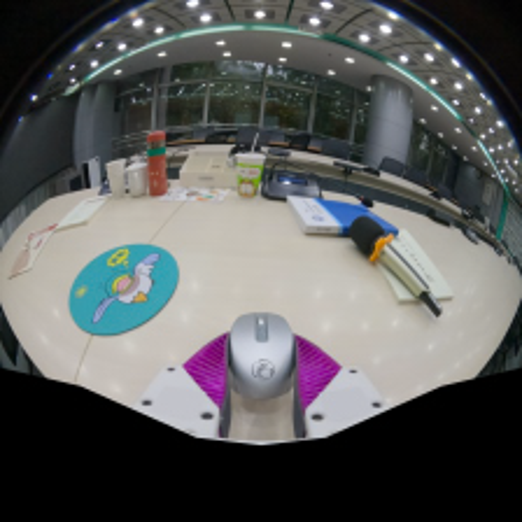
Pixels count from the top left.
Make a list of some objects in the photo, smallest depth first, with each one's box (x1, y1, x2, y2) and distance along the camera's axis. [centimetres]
- round teal mouse pad: [70, 245, 179, 336], 26.5 cm
- black microphone: [350, 217, 443, 317], 37.2 cm
- blue and white book: [287, 196, 398, 235], 49.2 cm
- white cup: [105, 158, 126, 198], 53.4 cm
- white cup: [126, 163, 147, 196], 53.9 cm
- green paper cup: [235, 154, 266, 198], 54.1 cm
- red bottle: [147, 130, 168, 196], 54.2 cm
- white paper sheet: [158, 186, 228, 203], 62.0 cm
- black conference phone: [261, 170, 322, 200], 62.8 cm
- beige storage box: [179, 149, 238, 189], 68.5 cm

